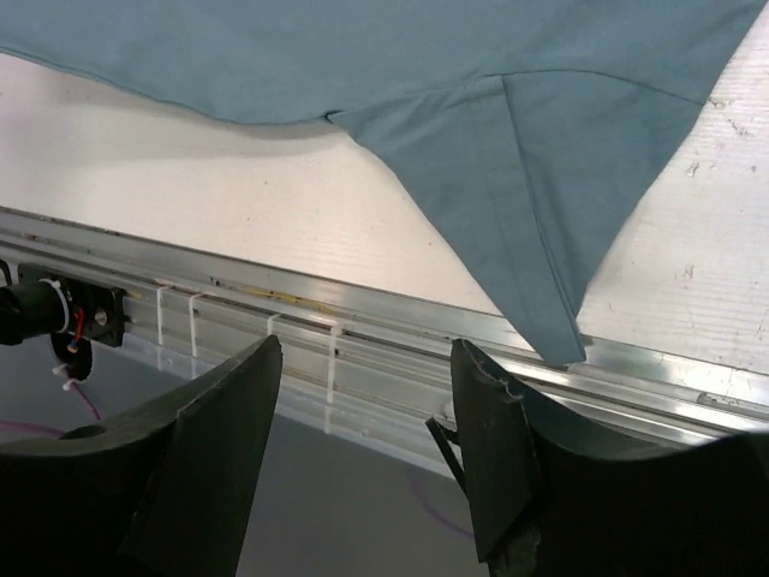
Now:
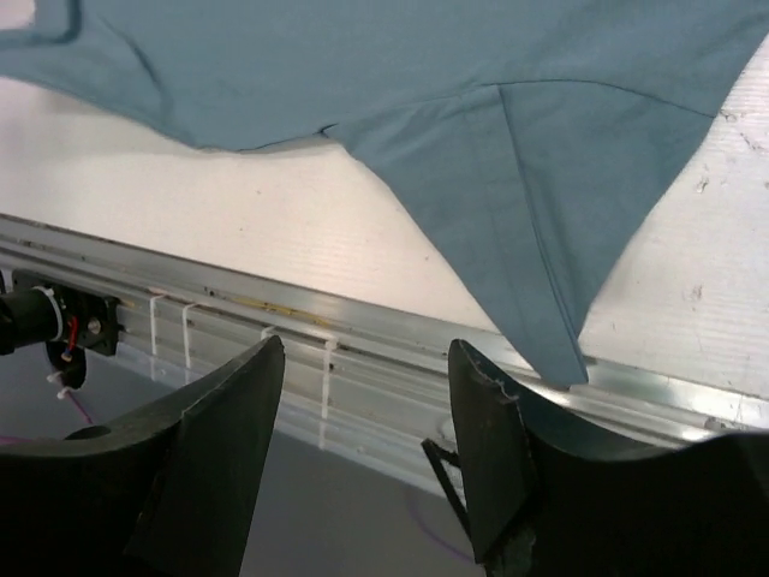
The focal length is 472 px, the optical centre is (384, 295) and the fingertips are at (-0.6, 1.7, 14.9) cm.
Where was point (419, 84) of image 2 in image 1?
[424, 74]
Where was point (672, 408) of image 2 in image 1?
[665, 384]
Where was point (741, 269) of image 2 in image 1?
[730, 249]
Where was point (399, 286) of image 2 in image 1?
[403, 272]
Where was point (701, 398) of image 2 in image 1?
[693, 374]
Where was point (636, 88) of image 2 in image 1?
[630, 77]
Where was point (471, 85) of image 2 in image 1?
[474, 76]
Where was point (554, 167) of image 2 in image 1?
[553, 154]
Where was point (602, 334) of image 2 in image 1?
[599, 314]
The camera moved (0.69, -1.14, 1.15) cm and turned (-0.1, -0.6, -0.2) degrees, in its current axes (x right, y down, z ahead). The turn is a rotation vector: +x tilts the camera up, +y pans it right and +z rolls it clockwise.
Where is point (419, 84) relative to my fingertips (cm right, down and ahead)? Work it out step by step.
Same point in image 1: (424, 74)
Lens distortion: small, but the parallax is too slight for a reliable depth
Estimated depth ≈ 29.9 cm
Right of the camera = (x − centre x) × depth / focal length = (419 − 384) × 29.9 / 472 = 2.2 cm
Down from the camera = (y − centre y) × depth / focal length = (84 − 295) × 29.9 / 472 = -13.4 cm
Offset = (right, down, depth) − fingertips = (2.2, -13.4, 29.9) − (-0.6, 1.7, 14.9) = (2.8, -15.1, 15.0) cm
Would closing now pinch that exact spot? no
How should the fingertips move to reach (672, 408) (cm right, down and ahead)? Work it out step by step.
Same point in image 1: (665, 384)
Lens distortion: small
Without the rotation = (665, 384) rotated by (0.1, 0.6, 0.2) degrees = (671, 385)
Shift in y = 385 − 408 = -23 px
Pixels from centre = 385 − 295 = 90 px
Depth = (focal length × move down − pixels from centre × move ahead) / shift = (472 × (-1.14) − 90 × 1.15) / (-23) = (-538.08 − 103.5) / (-23) = -641.58 / (-23) = 27.9 cm
Right of the camera ≈ 17.2 cm
Down from the camera ≈ 6.7 cm
Offset = (right, down, depth) − fingertips = (17.2, 6.7, 27.9) − (-0.6, 1.7, 14.9) = (17.8, 5.0, 13.0) cm
Would closing now pinch that exact spot? no
